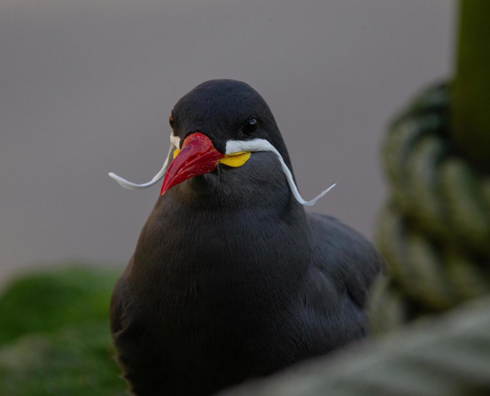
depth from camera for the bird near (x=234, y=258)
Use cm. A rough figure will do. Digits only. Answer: 34
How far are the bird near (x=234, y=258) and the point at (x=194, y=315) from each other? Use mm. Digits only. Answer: 25
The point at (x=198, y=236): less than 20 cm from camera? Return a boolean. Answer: false
